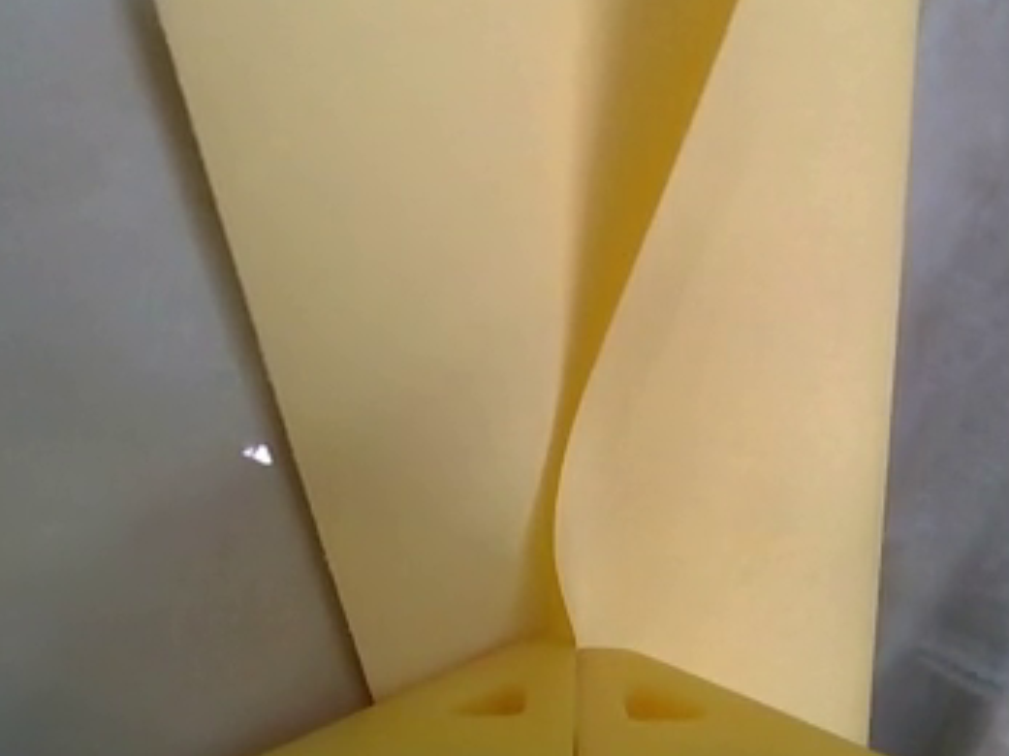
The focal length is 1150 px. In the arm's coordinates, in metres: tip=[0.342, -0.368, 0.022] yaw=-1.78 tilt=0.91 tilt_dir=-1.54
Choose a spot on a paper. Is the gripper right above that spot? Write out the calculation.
Paper: at (559, 132)
Spot straight below the gripper: (543, 686)
Gap right in the image ≈ -0.001 m
Gap up in the image ≈ 0.046 m
Image right, in the arm's axes = (cos(yaw), sin(yaw)) = (cos(-1.78), sin(-1.78)) = (-0.208, -0.978)
Image up, in the arm's axes = (-sin(yaw), cos(yaw)) = (0.978, -0.208)
Move = gap right * image right + gap up * image up = -0.001 * (-0.208, -0.978) + 0.046 * (0.978, -0.208) = (0.045, -0.009) m
New position = tip + move = (0.342, -0.368) + (0.045, -0.009) = (0.387, -0.377) m
Distance to move = sqrt(0.045^2 + (-0.009)^2) = 0.046 m
Lined up (within 0.02 m)? 0.046 >= 0.02, so no
